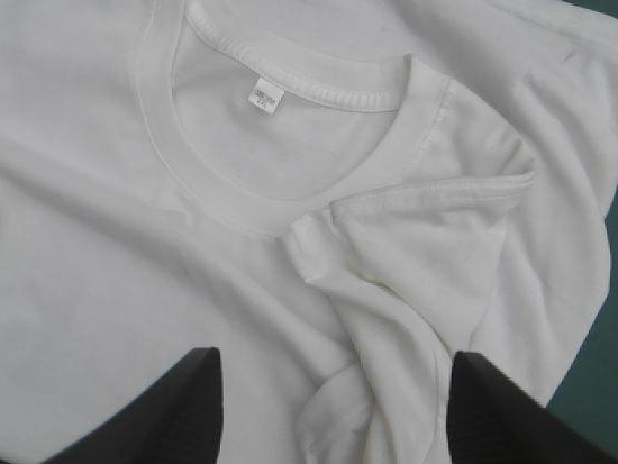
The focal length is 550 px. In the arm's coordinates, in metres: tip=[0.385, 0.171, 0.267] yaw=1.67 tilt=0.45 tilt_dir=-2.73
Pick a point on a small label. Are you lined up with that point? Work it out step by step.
Small label: pixel (269, 97)
Where the gripper would land: (376, 329)
Error right in the picture ≈ -0.063 m
Error up in the picture ≈ 0.127 m
Picture right, in the arm's axes = (cos(yaw), sin(yaw)) = (cos(1.67), sin(1.67)) = (-0.099, 0.995)
Picture up, in the arm's axes = (-sin(yaw), cos(yaw)) = (-0.995, -0.099)
Move = error right × picture right + error up × picture up = -0.063 × (-0.099, 0.995) + 0.127 × (-0.995, -0.099) = (-0.120, -0.075) m
Goal = tip + move = (0.385, 0.171) + (-0.120, -0.075) = (0.265, 0.096) m
Distance to move = √((-0.120)² + (-0.075)²) = 0.142 m
Lined up (within 0.02 m)? 0.142 ≥ 0.02, so no
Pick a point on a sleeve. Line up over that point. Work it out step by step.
Sleeve: pixel (430, 214)
Where the gripper would land: (376, 329)
Error right in the picture ≈ 0.027 m
Error up in the picture ≈ 0.059 m
Picture right, in the arm's axes = (cos(yaw), sin(yaw)) = (cos(1.67), sin(1.67)) = (-0.099, 0.995)
Picture up, in the arm's axes = (-sin(yaw), cos(yaw)) = (-0.995, -0.099)
Move = error right × picture right + error up × picture up = 0.027 × (-0.099, 0.995) + 0.059 × (-0.995, -0.099) = (-0.061, 0.021) m
Goal = tip + move = (0.385, 0.171) + (-0.061, 0.021) = (0.324, 0.192) m
Distance to move = √((-0.061)² + 0.021²) = 0.065 m
Already lined up (within 0.02 m)? 0.065 ≥ 0.02, so no
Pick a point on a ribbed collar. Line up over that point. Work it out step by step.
Ribbed collar: pixel (297, 214)
Where the gripper would land: (376, 329)
Error right in the picture ≈ -0.046 m
Error up in the picture ≈ 0.061 m
Picture right, in the arm's axes = (cos(yaw), sin(yaw)) = (cos(1.67), sin(1.67)) = (-0.099, 0.995)
Picture up, in the arm's axes = (-sin(yaw), cos(yaw)) = (-0.995, -0.099)
Move = error right × picture right + error up × picture up = -0.046 × (-0.099, 0.995) + 0.061 × (-0.995, -0.099) = (-0.056, -0.052) m
Goal = tip + move = (0.385, 0.171) + (-0.056, -0.052) = (0.329, 0.119) m
Distance to move = √((-0.056)² + (-0.052)²) = 0.076 m
Already lined up (within 0.02 m)? 0.076 ≥ 0.02, so no
